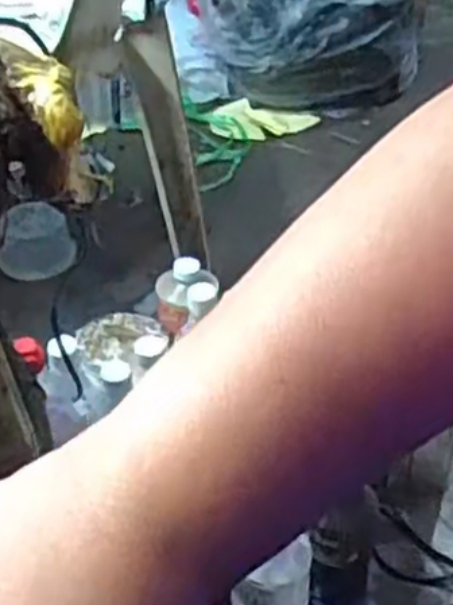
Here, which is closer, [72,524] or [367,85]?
[72,524]

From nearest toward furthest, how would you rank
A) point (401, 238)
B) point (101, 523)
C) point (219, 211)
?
point (101, 523) < point (401, 238) < point (219, 211)

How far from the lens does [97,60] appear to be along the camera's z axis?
3.061ft

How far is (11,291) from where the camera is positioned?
1.217 m

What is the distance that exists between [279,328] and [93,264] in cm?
102.6

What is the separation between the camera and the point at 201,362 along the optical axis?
0.825ft

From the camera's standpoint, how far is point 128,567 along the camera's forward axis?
227 millimetres

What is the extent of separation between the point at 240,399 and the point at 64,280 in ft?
3.344

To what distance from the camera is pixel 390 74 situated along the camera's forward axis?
166.3cm

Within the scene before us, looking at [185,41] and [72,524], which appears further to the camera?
[185,41]

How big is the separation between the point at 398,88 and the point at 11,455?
1.304m

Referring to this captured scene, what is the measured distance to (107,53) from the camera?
0.933 metres

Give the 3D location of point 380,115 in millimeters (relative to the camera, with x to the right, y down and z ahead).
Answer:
(280, -341, 1629)

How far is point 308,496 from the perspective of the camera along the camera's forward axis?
248mm

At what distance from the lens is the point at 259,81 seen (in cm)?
158.7

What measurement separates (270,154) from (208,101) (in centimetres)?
22.5

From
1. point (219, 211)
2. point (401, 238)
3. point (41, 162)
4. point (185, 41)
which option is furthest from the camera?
point (185, 41)

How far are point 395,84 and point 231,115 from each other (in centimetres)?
33.3

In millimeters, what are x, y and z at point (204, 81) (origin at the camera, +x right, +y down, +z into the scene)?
(-42, -411, 1640)

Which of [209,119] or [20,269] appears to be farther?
[209,119]

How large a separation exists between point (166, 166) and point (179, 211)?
6.8cm

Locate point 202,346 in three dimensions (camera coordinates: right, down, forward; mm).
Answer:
(-7, 13, 258)

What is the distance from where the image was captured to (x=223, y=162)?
4.865 ft
